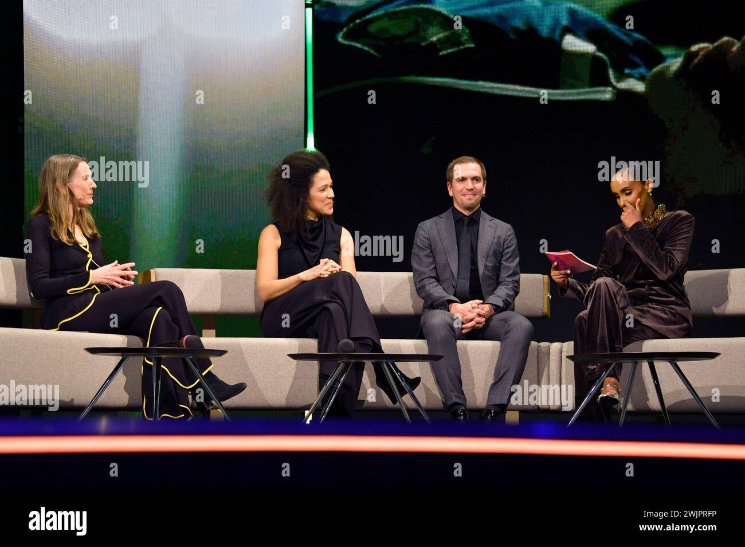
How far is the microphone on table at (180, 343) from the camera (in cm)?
322.5
